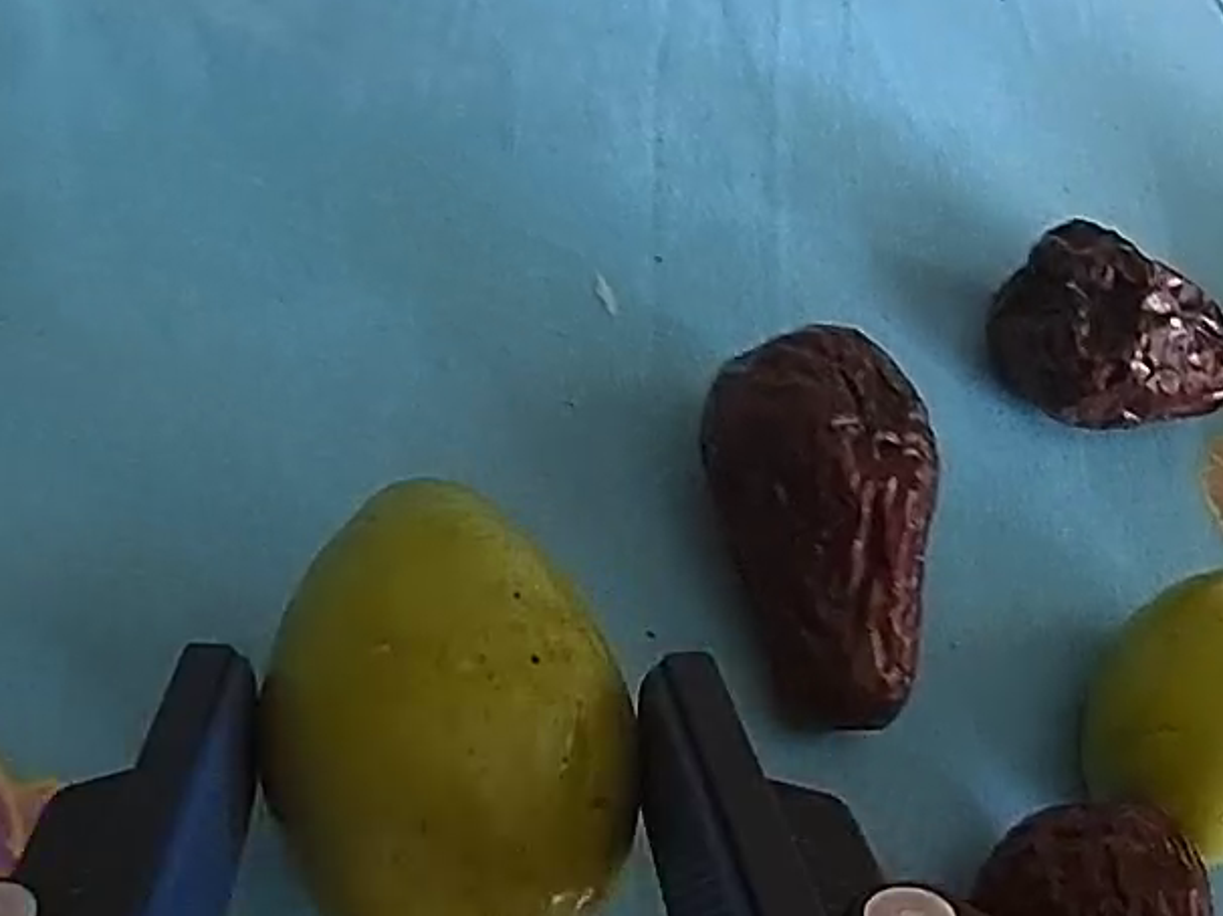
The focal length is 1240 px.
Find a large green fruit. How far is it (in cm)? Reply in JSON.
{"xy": [445, 747], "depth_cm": 10.4}
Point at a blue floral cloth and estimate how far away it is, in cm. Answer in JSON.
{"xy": [7, 184], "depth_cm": 17.4}
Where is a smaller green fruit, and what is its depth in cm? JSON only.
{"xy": [1209, 709], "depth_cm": 14.4}
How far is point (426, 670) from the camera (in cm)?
10.8
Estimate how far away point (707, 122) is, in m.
0.217
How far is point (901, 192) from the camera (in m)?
0.221
